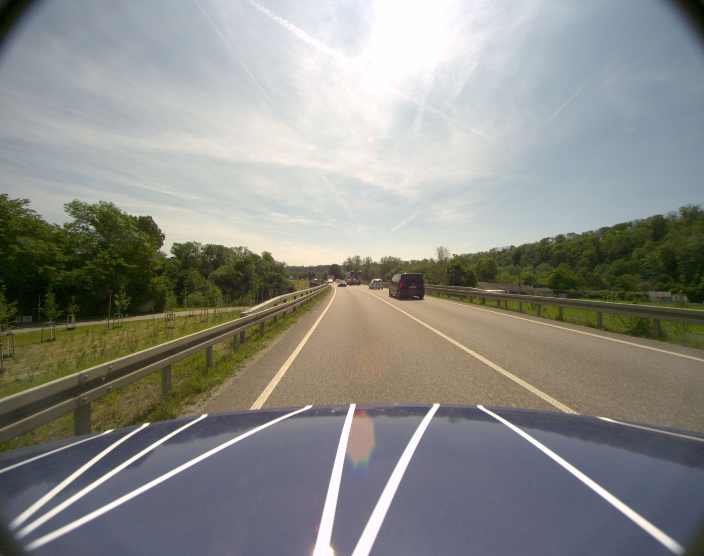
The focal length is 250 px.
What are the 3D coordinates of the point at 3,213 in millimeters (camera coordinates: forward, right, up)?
(32103, -45501, 8692)

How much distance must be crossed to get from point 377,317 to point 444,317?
8.97 feet

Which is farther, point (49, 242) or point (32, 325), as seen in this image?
point (49, 242)

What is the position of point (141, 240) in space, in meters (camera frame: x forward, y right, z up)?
(45.06, -38.72, 7.30)

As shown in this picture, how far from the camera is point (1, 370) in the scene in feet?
47.1

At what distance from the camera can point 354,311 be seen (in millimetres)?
12682

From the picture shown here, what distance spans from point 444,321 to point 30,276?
165 ft

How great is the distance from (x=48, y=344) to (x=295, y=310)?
2620 cm

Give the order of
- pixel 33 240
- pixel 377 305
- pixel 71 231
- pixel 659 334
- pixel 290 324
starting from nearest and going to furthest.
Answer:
pixel 659 334, pixel 290 324, pixel 377 305, pixel 33 240, pixel 71 231

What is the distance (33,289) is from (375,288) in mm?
56462

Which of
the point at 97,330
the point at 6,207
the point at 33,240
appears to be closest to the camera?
the point at 97,330

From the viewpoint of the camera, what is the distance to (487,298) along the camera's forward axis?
13050mm

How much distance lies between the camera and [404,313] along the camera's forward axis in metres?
11.6

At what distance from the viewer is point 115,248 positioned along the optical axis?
42.6 m

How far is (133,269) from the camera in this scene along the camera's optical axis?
150ft

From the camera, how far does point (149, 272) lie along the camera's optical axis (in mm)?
46528

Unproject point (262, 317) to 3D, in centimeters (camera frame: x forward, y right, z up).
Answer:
(657, -242, -97)

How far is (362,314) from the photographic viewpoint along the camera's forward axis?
11.6 metres

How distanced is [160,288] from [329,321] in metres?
51.9

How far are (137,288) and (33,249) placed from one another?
14.1 m

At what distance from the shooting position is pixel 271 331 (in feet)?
26.5

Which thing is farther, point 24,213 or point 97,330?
point 24,213

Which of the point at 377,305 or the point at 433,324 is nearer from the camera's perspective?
the point at 433,324
